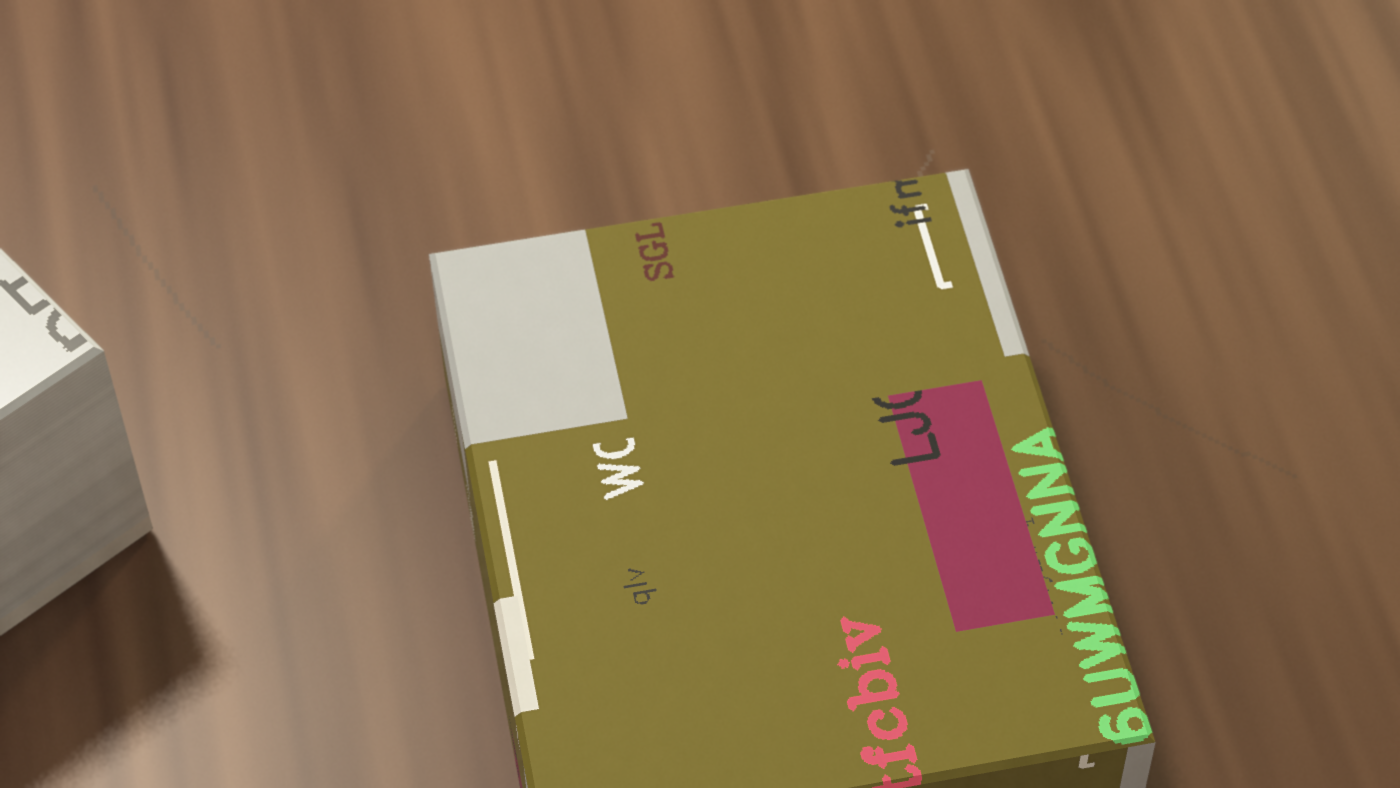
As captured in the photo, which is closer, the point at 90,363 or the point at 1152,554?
the point at 90,363

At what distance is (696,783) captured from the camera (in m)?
0.347

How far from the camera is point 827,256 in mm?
392

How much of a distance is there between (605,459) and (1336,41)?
14.4cm

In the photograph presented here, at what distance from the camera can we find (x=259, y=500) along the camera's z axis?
15.95 inches

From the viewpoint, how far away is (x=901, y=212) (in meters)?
0.396

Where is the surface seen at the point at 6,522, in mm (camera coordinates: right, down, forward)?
(-86, 16, 378)

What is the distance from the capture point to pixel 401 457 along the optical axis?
0.409 metres

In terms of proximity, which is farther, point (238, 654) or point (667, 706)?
point (238, 654)

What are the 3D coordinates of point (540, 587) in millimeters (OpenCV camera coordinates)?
(-19, 23, 363)

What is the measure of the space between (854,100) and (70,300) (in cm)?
11.6

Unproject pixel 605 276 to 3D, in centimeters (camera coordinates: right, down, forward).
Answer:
(-1.2, -1.5, 39.0)

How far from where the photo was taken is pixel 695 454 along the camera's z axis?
0.374 meters

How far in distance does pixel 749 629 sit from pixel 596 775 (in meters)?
0.026

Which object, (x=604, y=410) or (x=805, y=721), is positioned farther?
(x=604, y=410)

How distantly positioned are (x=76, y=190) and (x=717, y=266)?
103 millimetres

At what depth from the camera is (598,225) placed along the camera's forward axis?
43.2 centimetres

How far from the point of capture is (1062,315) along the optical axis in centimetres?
42.2

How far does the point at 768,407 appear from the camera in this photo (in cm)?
37.8

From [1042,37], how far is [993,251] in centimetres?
7.0

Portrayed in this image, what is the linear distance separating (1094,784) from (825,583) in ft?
0.129
